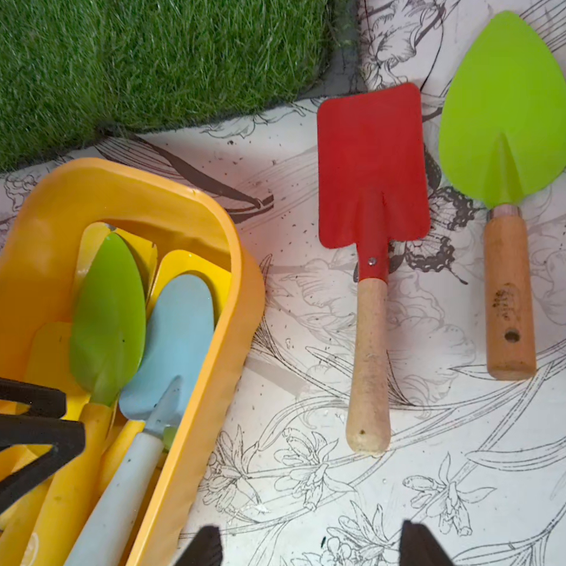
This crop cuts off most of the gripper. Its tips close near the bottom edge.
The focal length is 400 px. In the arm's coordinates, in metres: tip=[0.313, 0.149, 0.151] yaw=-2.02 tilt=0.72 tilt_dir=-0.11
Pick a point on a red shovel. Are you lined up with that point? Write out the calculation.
Red shovel: pixel (370, 166)
Where the gripper would land if it went straight down: (382, 471)
Offset right in the picture ≈ 0.000 m
Offset up in the picture ≈ 0.169 m
Picture right, in the arm's axes = (cos(yaw), sin(yaw)) = (cos(-2.02), sin(-2.02)) = (-0.434, -0.901)
Picture up, in the arm's axes = (-sin(yaw), cos(yaw)) = (0.901, -0.434)
Move = offset right * picture right + offset up * picture up = 0.000 * (-0.434, -0.901) + 0.169 * (0.901, -0.434) = (0.152, -0.073) m
Goal = tip + move = (0.313, 0.149) + (0.152, -0.073) = (0.465, 0.076) m
Length of the move = sqrt(0.152^2 + (-0.073)^2) = 0.169 m
Lined up (within 0.02 m)? 0.169 >= 0.02, so no
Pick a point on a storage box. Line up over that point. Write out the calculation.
Storage box: pixel (135, 173)
Where the gripper would land if it went straight down: (382, 471)
Offset right in the picture ≈ -0.126 m
Offset up in the picture ≈ 0.153 m
Picture right, in the arm's axes = (cos(yaw), sin(yaw)) = (cos(-2.02), sin(-2.02)) = (-0.434, -0.901)
Picture up, in the arm's axes = (-sin(yaw), cos(yaw)) = (0.901, -0.434)
Move = offset right * picture right + offset up * picture up = -0.126 * (-0.434, -0.901) + 0.153 * (0.901, -0.434) = (0.193, 0.047) m
Goal = tip + move = (0.313, 0.149) + (0.193, 0.047) = (0.506, 0.196) m
Length of the move = sqrt(0.193^2 + 0.047^2) = 0.199 m
Lined up to begin with (within 0.02 m)? 0.199 >= 0.02, so no
